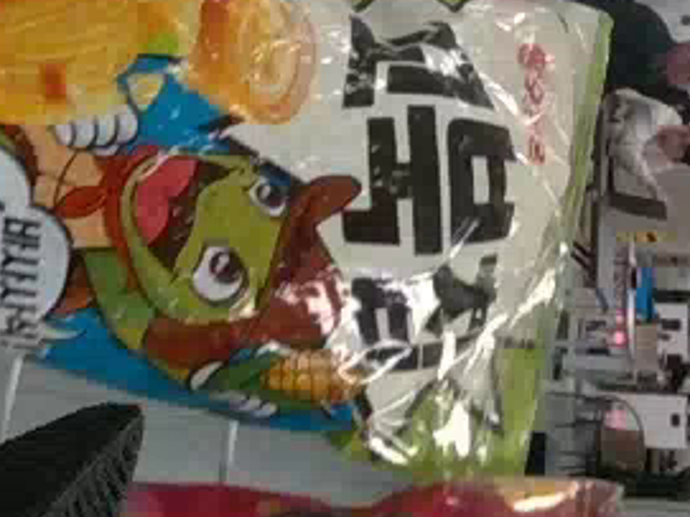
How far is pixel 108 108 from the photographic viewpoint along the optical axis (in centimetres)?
26.3

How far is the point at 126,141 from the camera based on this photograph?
263 mm

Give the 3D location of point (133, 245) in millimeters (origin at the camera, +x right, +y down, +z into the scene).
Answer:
(-51, -4, 261)

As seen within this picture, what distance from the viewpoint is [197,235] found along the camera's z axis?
0.868 ft

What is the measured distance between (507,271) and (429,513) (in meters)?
0.074

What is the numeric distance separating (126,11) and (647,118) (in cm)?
426.8

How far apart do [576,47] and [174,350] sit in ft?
0.533

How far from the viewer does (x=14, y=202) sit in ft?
0.843

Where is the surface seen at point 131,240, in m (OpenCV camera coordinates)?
(-0.052, -0.005, 0.261)

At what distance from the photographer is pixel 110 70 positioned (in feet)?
0.866

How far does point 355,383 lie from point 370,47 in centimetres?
9.4

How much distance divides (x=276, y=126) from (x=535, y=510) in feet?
0.414

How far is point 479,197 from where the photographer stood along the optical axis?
29.2 centimetres

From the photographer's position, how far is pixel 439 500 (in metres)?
0.275

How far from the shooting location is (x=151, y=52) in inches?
10.46

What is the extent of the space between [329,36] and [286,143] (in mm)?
34

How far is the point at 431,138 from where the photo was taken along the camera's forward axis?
286mm

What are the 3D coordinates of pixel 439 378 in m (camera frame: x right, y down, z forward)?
(0.027, 0.034, 0.289)
